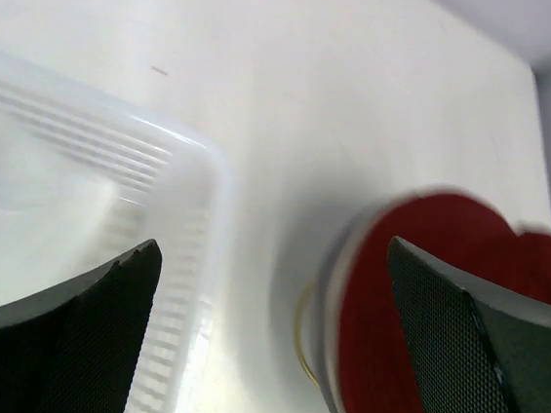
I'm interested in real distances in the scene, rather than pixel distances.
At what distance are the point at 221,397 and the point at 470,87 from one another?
655mm

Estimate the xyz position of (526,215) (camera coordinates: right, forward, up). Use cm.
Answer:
(45.6, 68.5, -1.7)

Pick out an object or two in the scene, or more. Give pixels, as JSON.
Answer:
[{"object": "clear tray", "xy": [207, 161]}]

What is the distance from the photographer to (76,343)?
0.089 m

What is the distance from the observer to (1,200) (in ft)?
0.966

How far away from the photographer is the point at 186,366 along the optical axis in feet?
0.796

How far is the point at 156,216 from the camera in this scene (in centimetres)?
33.4

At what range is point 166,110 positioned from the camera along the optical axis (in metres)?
0.392

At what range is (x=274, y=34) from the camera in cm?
48.4

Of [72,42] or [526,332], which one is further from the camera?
[72,42]

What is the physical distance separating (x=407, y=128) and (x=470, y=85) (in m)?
0.219

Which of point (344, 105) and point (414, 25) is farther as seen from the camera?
point (414, 25)

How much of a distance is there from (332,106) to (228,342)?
32.2 centimetres

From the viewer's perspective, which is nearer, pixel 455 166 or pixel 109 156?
pixel 109 156

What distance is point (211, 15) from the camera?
0.444 m

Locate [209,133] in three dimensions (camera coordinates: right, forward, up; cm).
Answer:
(-7.1, 41.0, 7.8)

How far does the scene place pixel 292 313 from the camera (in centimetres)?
41.4

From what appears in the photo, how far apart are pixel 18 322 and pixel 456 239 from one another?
13.68 inches
